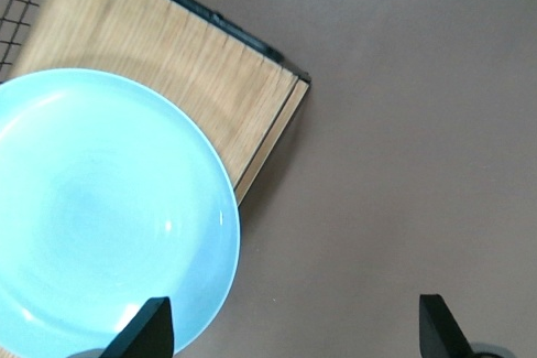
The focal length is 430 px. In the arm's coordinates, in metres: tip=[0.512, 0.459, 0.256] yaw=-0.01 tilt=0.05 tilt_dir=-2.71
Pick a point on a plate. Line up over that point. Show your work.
Plate: at (102, 198)
Where the gripper would land: (323, 172)
Error right in the picture ≈ -0.127 m
Error up in the picture ≈ 0.018 m (as if seen from straight overhead; perspective puts the point's pixel below the landing spot)
Picture right, in the arm's axes = (cos(yaw), sin(yaw)) = (cos(-0.01), sin(-0.01)) = (1.000, -0.010)
Picture up, in the arm's axes = (-sin(yaw), cos(yaw)) = (0.010, 1.000)
Move = error right × picture right + error up × picture up = -0.127 × (1.000, -0.010) + 0.018 × (0.010, 1.000) = (-0.127, 0.019) m
Goal = tip + move = (0.512, 0.459) + (-0.127, 0.019) = (0.385, 0.478) m
Length of the move = √((-0.127)² + 0.019²) = 0.128 m
Lined up before the move (within 0.02 m)? 0.128 ≥ 0.02, so no
